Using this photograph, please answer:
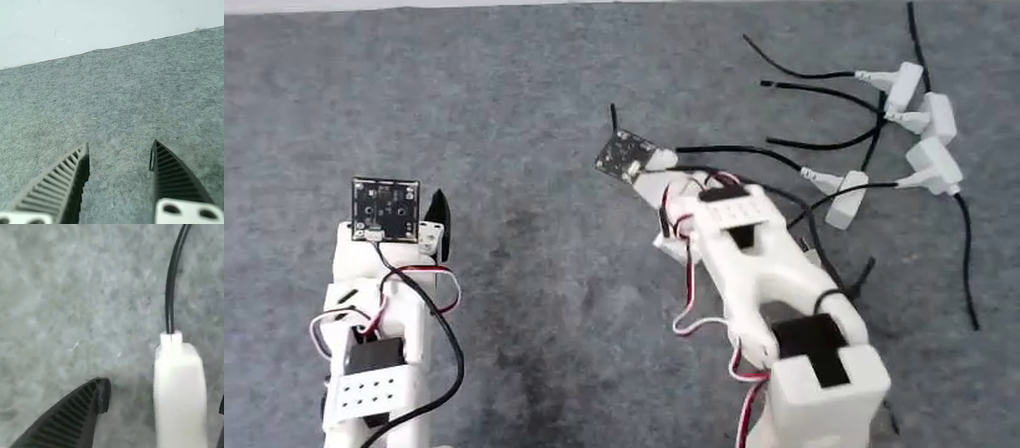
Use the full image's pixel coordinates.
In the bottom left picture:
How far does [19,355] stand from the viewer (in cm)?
12.3

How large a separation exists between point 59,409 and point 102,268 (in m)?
0.069

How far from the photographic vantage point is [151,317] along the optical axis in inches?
5.06

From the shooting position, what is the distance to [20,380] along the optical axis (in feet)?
0.411

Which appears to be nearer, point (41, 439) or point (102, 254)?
point (41, 439)

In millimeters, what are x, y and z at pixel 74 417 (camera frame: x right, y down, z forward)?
(-15, 32, 97)

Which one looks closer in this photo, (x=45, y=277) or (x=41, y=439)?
(x=41, y=439)

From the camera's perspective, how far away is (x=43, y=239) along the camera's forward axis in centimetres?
11.6

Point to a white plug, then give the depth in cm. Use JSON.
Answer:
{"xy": [180, 400], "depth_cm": 11.2}

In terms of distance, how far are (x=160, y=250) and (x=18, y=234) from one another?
0.221 feet

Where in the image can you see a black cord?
(171, 272)

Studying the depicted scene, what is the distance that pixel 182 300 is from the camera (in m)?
0.127

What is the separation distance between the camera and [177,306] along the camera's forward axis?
12.8 centimetres

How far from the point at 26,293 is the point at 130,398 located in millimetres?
76

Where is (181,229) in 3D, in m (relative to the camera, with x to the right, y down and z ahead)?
(0.035, -0.054, 0.122)

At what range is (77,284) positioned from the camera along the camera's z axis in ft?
0.396

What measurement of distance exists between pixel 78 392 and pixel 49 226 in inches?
3.01

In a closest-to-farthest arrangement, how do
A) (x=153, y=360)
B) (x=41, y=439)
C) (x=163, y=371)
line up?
(x=41, y=439) → (x=163, y=371) → (x=153, y=360)

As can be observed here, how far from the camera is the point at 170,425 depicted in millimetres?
114
